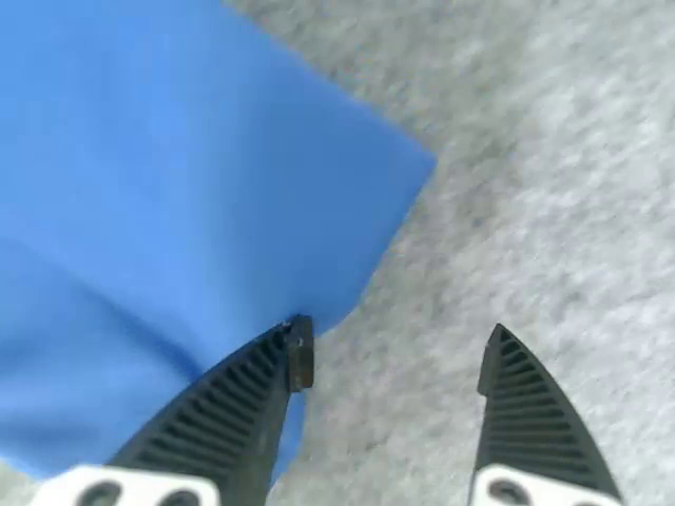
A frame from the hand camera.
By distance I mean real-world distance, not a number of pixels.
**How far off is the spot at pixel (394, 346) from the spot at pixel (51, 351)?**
10.1 cm

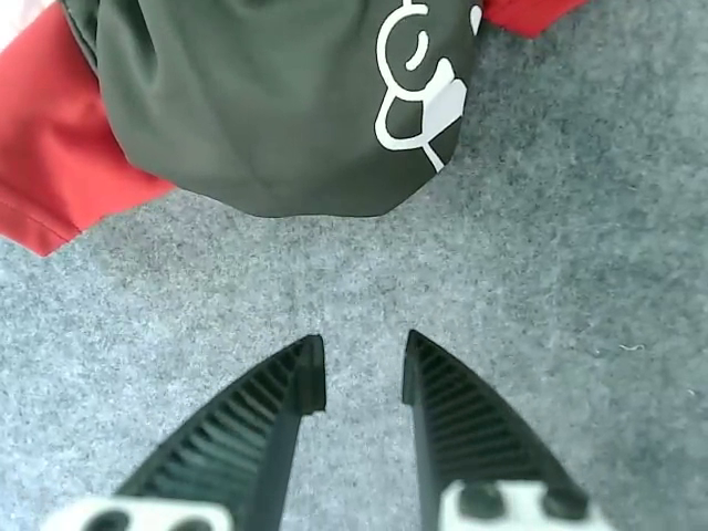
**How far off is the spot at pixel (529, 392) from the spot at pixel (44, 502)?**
24.3 cm

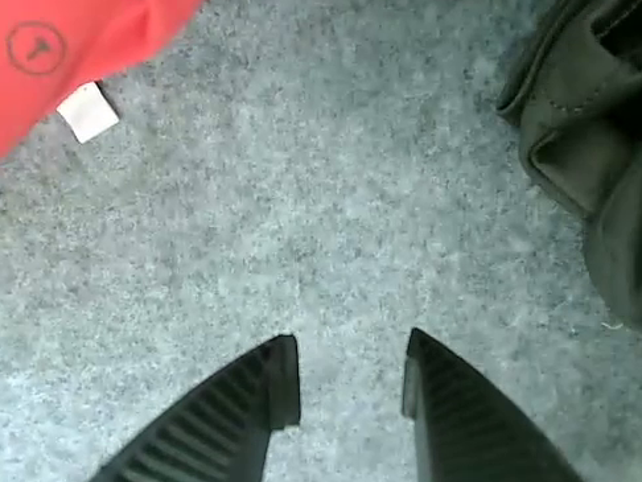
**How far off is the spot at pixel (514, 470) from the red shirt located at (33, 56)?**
12.2 cm

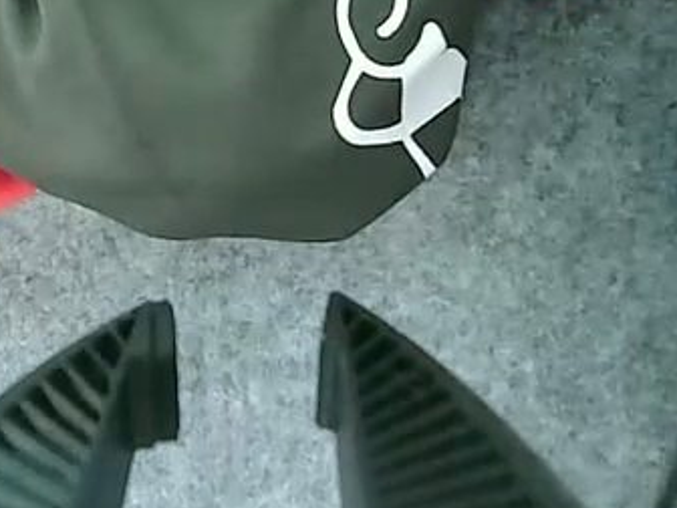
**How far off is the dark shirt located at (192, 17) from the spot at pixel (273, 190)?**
4.6 cm

